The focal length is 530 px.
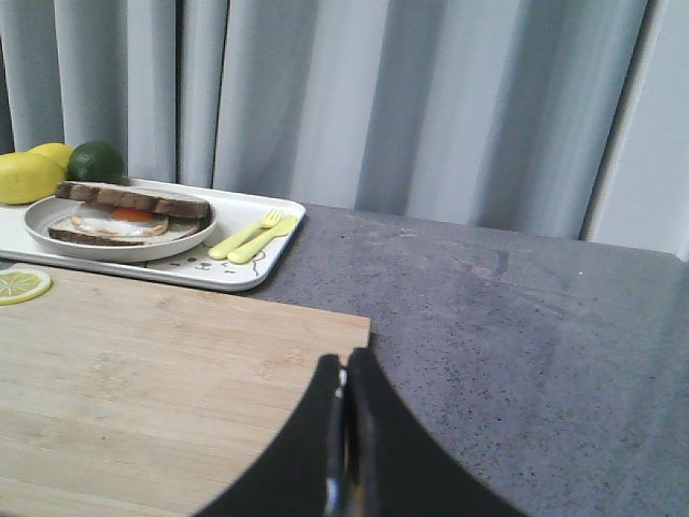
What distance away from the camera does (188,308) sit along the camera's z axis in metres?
0.440

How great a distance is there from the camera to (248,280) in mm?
502

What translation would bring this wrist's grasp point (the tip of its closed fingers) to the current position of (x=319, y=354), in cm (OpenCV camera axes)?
(-1.9, 4.9, 28.1)

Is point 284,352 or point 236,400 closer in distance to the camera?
point 236,400

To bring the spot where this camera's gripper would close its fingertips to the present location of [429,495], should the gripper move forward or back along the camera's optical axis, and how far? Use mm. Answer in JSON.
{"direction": "back", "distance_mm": 53}

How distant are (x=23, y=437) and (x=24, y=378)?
5.5 cm

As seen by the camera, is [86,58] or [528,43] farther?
[86,58]

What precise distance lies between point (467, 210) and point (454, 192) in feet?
0.109

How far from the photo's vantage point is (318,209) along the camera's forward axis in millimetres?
761

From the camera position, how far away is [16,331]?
0.386 meters

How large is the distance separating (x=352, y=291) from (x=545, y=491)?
26.4 cm

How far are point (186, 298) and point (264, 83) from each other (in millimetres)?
413

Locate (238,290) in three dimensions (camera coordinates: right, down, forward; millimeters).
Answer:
(-98, 42, 505)

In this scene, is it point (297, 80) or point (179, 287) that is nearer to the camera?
point (179, 287)

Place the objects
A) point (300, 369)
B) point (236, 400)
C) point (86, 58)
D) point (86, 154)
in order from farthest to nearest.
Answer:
point (86, 58) → point (86, 154) → point (300, 369) → point (236, 400)

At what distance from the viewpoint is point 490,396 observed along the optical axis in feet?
1.313

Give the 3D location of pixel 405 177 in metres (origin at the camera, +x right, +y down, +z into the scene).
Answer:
(0.098, -0.105, 0.809)

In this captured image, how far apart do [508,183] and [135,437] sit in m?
0.635

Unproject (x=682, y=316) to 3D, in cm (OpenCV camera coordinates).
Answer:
(35.8, 7.3, 56.3)

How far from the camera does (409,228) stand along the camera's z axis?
73.1 centimetres

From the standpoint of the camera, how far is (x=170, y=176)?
815mm

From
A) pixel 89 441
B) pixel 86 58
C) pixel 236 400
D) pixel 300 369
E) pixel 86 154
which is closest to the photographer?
pixel 89 441

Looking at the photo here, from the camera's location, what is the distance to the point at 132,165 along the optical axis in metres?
0.828

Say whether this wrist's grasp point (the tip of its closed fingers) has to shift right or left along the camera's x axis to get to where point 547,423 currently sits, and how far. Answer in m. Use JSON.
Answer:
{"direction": "right", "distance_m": 0.143}

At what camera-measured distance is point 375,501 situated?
2.48 inches

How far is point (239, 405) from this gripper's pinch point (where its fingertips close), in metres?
0.241

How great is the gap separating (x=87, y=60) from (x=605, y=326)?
755 mm
